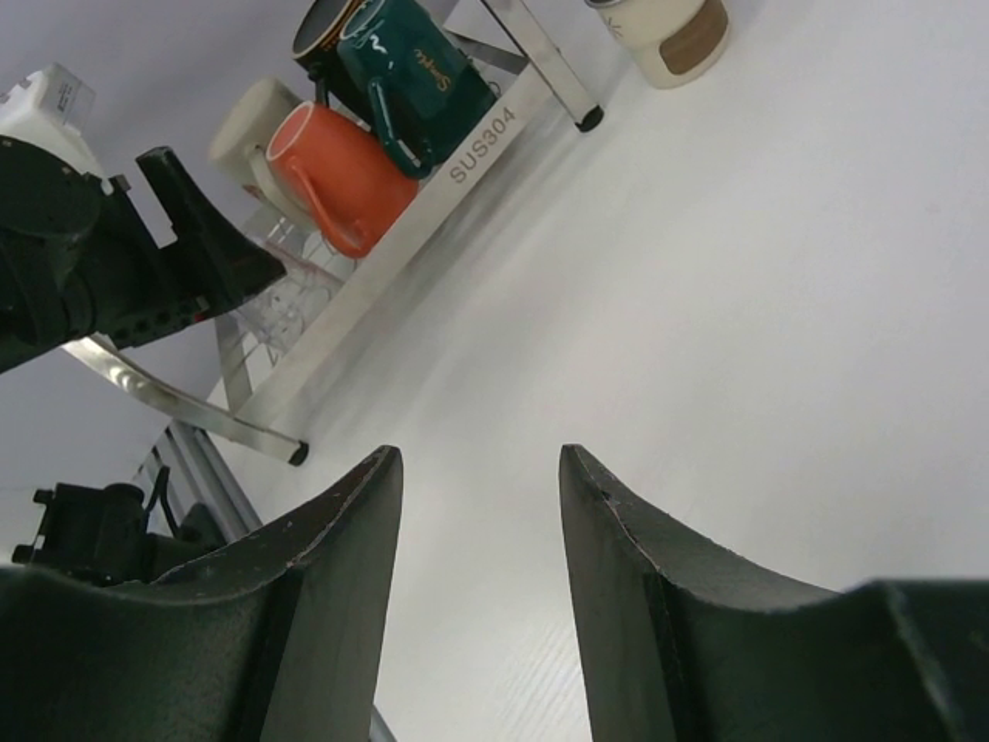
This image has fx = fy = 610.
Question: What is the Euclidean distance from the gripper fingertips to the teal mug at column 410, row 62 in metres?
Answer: About 0.380 meters straight-line.

